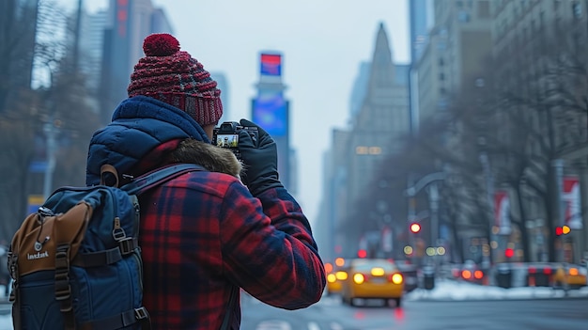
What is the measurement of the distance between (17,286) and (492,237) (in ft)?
187

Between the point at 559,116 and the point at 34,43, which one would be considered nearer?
the point at 34,43

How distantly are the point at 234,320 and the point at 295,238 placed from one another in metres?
0.28

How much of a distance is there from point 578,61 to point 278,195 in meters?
28.2

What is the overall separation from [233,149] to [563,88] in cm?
2917

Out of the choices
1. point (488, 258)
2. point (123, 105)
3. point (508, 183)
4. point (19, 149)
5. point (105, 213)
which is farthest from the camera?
point (488, 258)

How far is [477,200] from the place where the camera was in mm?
50375

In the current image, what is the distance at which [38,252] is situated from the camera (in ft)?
5.26

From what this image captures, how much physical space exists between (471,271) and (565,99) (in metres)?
12.0

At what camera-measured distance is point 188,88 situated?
2.10 meters

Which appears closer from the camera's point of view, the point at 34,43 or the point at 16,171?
the point at 34,43

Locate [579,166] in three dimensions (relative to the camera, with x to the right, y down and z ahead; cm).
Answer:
(1196, 8, 2977)

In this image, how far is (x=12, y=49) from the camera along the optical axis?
66.7ft

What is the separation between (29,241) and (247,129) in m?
0.73

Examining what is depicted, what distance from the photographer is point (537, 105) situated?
32.8m

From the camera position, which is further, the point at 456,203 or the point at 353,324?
the point at 456,203

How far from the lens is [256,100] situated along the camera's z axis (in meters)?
52.6

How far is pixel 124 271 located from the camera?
5.45 ft

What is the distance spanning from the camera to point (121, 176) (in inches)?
76.2

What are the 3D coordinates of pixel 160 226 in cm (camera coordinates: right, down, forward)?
(-35, 16, 183)

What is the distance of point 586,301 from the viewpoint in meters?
21.3

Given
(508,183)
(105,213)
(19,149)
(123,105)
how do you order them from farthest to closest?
(508,183) → (19,149) → (123,105) → (105,213)

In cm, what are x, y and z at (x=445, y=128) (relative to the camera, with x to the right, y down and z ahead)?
(978, -236, 4572)
